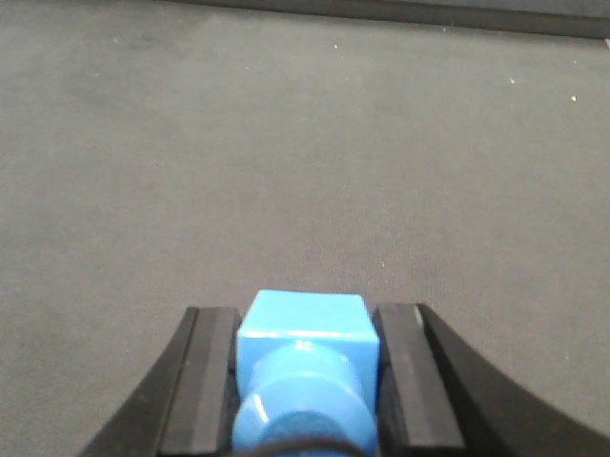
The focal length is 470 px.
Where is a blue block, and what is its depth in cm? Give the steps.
Position in the image: (308, 347)
Opposite edges: (236, 370), (375, 374)
Apparent span = √((375 − 236)² + (374 − 370)²) = 139 px
Physical span ≈ 2.9 cm
Distance = focal length × physical span / apparent span = 470 × 2.9 / 139 = 9.8 cm
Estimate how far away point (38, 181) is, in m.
0.621
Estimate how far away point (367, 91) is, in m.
0.778
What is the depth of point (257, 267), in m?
0.526
